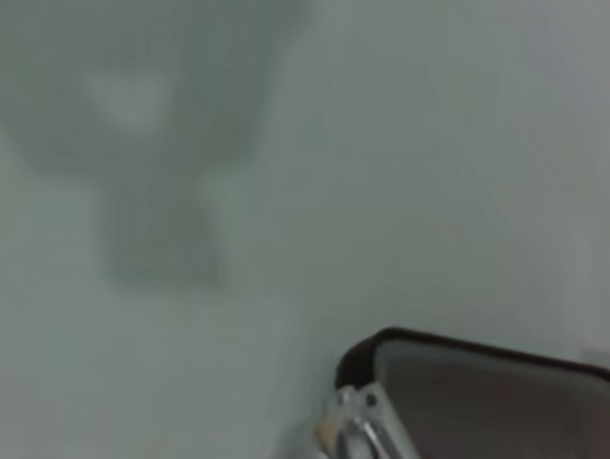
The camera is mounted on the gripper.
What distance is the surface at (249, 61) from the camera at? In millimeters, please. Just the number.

291

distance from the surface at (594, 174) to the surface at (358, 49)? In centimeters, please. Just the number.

7.6

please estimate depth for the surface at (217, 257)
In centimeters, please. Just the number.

26.5

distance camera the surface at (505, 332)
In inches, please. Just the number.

11.7

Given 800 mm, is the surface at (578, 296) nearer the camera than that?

Yes

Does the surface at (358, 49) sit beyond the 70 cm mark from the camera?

No

